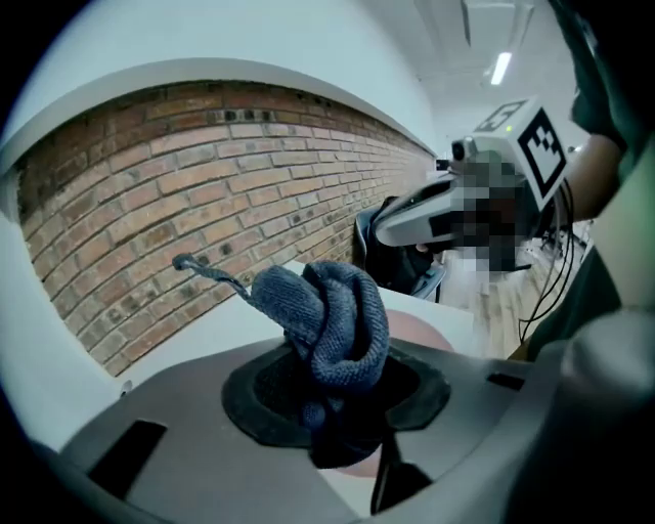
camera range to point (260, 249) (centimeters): 51.8
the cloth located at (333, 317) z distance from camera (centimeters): 7.1
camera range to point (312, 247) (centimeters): 70.0
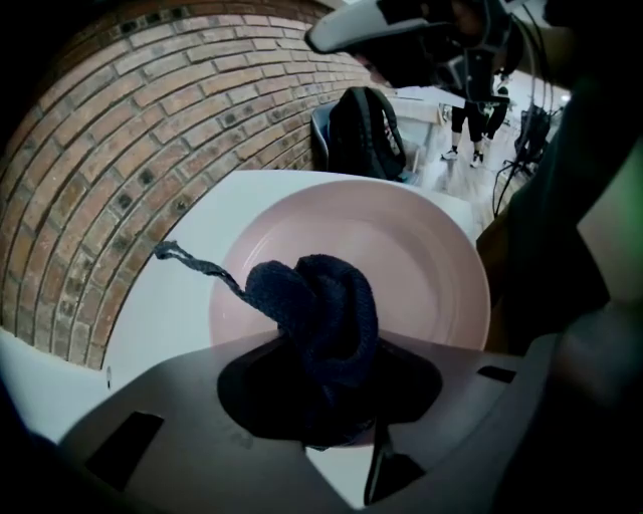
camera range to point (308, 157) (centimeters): 68.7
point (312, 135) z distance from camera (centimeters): 63.6
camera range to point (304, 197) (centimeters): 19.2
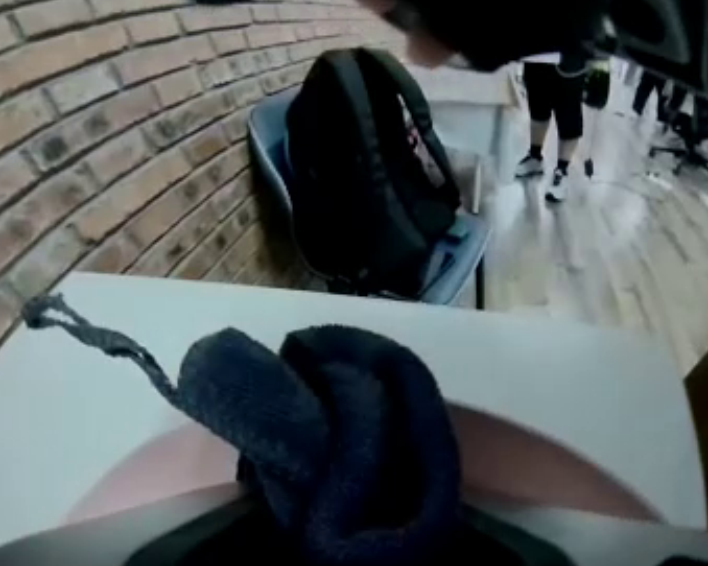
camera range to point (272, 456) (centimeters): 7.5
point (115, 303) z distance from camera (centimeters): 25.5
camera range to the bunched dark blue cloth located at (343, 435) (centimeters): 8.0
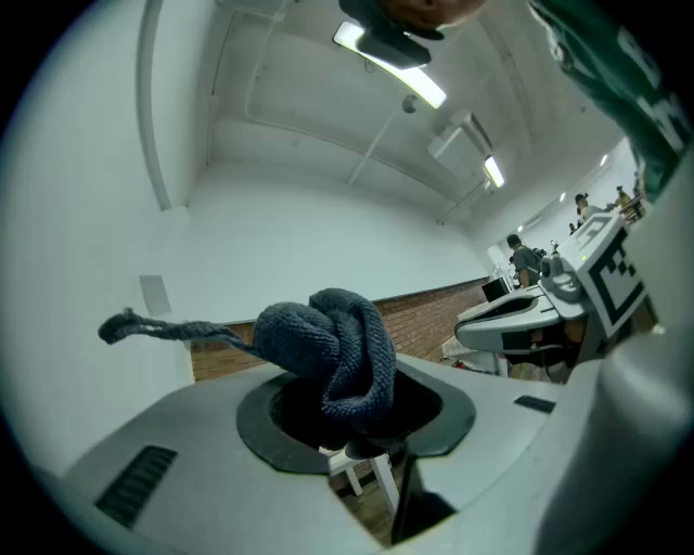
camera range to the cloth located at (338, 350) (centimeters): 7.8
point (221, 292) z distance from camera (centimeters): 87.4
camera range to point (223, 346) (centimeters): 85.9
